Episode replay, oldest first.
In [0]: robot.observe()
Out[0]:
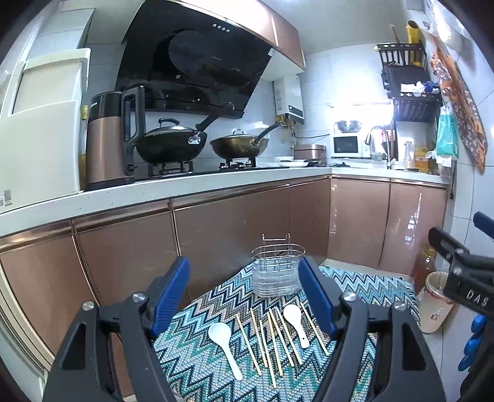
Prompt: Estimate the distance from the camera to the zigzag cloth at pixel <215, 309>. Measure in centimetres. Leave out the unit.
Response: 44.9

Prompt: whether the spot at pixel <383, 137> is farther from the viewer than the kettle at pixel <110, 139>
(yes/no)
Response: yes

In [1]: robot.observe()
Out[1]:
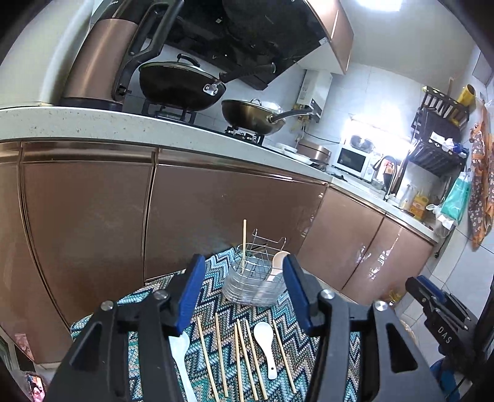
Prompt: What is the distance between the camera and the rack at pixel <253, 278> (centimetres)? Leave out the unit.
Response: 38.3

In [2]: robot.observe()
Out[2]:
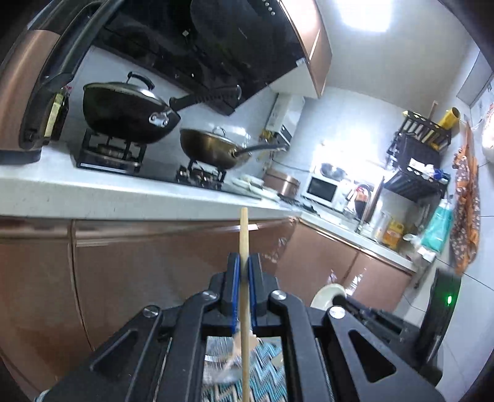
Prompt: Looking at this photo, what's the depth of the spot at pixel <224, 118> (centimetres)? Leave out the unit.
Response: 109.2

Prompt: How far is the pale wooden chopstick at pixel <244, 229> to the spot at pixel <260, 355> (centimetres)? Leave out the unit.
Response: 46.1

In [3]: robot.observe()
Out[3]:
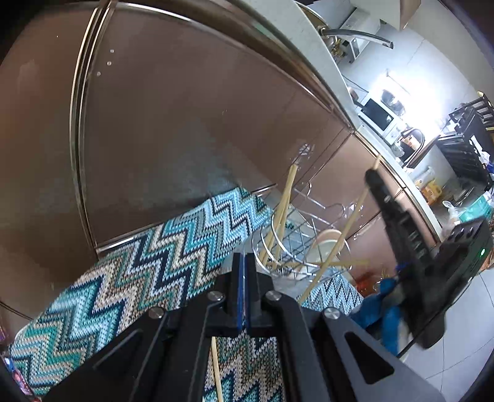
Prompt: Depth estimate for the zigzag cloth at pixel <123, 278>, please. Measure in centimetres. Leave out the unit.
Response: 18.5

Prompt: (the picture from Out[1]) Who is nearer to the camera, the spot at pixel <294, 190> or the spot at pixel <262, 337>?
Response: spot at pixel <262, 337>

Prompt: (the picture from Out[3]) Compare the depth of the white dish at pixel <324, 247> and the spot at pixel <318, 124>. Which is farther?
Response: spot at pixel <318, 124>

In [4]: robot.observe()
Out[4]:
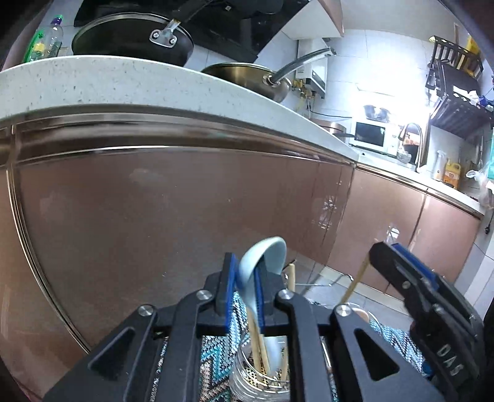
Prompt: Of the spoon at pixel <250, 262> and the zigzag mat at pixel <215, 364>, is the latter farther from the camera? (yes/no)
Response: yes

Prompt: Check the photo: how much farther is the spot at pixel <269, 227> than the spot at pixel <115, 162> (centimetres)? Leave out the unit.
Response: 23.1

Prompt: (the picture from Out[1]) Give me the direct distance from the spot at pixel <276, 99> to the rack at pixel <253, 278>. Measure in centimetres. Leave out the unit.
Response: 135.1

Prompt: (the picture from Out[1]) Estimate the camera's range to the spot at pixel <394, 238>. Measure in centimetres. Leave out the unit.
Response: 92.0

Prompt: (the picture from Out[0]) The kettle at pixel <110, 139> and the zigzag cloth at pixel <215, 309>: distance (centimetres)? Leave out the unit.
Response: 51.8

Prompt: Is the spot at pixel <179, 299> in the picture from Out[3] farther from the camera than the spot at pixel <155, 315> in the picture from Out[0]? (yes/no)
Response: yes

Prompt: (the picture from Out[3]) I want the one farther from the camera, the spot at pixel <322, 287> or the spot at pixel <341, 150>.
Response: spot at pixel <341, 150>

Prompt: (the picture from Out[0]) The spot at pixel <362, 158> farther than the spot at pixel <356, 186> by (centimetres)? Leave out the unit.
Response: 34.4

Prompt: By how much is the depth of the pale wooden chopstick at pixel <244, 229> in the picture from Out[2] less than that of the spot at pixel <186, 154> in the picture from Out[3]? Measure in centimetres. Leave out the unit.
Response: 9.1

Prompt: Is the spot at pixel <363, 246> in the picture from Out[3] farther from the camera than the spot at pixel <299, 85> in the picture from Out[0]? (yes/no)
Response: no

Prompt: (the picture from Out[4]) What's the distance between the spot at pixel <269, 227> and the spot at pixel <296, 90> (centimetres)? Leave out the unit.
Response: 129.4

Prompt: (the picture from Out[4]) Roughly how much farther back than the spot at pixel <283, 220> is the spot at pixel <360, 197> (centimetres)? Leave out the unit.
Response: 49.3

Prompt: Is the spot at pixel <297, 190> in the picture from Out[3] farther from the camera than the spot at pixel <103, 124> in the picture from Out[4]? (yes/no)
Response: yes

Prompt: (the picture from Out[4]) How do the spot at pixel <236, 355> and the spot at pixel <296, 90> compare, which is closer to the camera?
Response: spot at pixel <236, 355>

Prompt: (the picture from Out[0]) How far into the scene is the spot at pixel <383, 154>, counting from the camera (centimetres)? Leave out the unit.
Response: 130.0

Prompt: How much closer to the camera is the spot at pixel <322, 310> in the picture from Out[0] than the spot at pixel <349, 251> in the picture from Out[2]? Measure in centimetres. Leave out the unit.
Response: 93.6

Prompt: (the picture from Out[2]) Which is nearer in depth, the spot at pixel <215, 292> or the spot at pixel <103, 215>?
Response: spot at pixel <215, 292>

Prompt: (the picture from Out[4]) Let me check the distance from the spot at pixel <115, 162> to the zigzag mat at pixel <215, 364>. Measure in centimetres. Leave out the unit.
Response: 27.0

